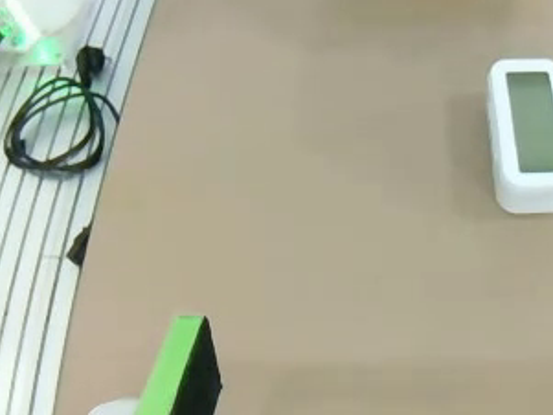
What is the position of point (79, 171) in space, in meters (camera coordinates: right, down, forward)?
(-0.249, -0.041, 0.822)

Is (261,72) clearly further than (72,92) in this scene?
No

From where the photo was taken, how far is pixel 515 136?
0.530 metres

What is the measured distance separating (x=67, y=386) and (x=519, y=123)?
44.6 centimetres

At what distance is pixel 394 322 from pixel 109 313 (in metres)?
0.244

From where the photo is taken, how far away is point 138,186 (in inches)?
24.88

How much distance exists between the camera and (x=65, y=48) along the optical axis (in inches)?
36.73

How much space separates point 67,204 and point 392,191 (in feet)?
1.390

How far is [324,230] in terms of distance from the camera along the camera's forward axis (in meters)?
0.574

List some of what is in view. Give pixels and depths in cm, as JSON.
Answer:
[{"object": "clock", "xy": [533, 133], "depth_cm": 53.0}]

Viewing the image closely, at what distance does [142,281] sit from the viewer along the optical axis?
1.907ft

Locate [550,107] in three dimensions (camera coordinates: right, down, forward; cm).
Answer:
(23.5, -8.5, 53.8)

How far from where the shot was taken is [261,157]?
2.044 feet

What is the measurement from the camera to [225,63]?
0.691m

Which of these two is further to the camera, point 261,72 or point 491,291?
point 261,72

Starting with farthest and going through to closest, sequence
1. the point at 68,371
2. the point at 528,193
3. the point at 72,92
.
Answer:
the point at 72,92 > the point at 68,371 > the point at 528,193

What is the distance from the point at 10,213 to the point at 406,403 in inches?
22.13

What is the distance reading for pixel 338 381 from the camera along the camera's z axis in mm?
507
